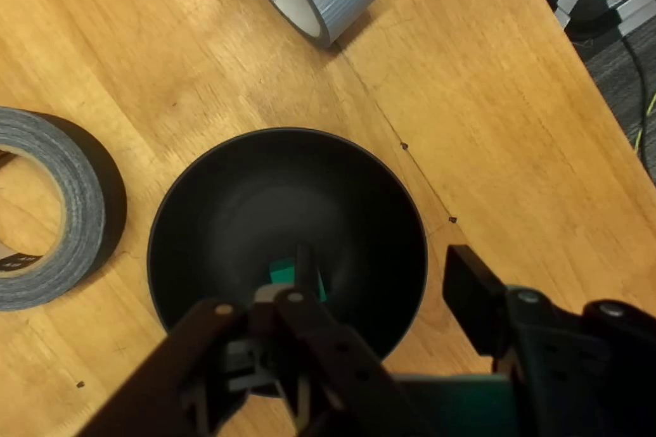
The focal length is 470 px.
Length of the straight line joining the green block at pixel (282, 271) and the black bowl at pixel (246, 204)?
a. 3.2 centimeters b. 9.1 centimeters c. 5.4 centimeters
c
